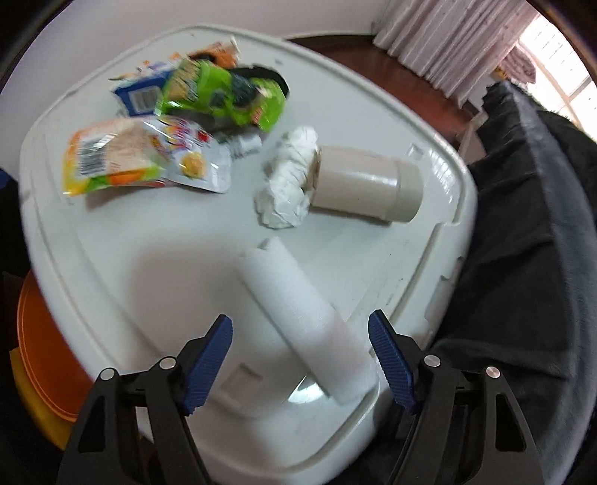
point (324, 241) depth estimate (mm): 172
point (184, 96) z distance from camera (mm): 125
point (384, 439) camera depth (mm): 125
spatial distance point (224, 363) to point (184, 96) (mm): 194
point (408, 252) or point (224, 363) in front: point (224, 363)
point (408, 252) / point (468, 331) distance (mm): 87
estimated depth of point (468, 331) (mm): 138
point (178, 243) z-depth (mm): 148
